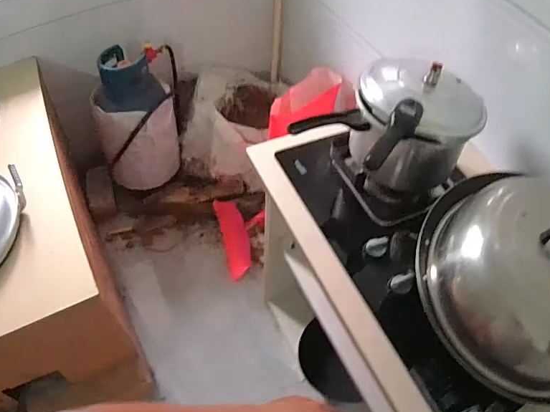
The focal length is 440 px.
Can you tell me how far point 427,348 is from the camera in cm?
73.5

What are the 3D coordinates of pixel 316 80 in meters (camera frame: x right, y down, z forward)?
(0.146, -0.442, 1.509)

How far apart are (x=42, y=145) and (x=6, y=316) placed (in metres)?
0.554

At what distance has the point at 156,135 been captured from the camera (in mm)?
1658

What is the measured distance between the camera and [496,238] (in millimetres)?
593

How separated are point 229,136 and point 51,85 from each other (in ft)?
2.651

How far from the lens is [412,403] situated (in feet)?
2.211

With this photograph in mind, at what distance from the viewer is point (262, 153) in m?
1.013

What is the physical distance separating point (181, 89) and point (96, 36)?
18.95 inches

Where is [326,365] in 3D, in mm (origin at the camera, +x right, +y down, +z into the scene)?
(161, 511, 1339)

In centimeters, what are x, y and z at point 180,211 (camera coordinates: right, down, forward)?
(-40.8, 2.3, 187.5)

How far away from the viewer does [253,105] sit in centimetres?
179.2

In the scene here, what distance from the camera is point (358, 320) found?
0.787 m

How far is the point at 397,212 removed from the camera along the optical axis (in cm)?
93.0

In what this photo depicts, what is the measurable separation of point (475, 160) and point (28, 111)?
4.603 feet

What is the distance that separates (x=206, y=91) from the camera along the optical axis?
176.2cm

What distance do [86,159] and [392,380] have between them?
1600mm
